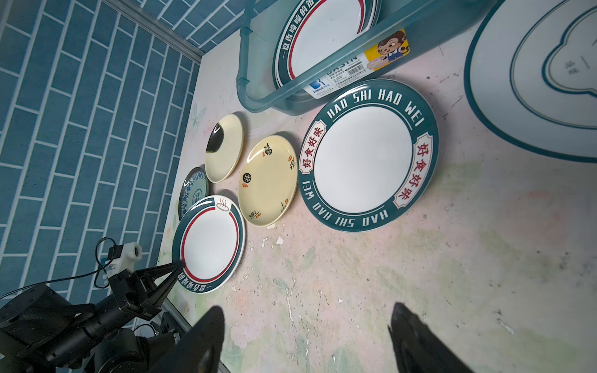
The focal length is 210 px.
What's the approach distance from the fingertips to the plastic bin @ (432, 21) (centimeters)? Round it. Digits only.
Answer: 19
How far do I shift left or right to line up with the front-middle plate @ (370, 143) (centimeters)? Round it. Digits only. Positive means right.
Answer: 9
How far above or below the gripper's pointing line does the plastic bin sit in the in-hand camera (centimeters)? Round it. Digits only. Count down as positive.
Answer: -14
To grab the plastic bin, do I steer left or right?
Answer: right
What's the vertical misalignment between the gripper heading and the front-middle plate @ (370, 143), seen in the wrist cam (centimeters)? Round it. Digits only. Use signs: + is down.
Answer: -2
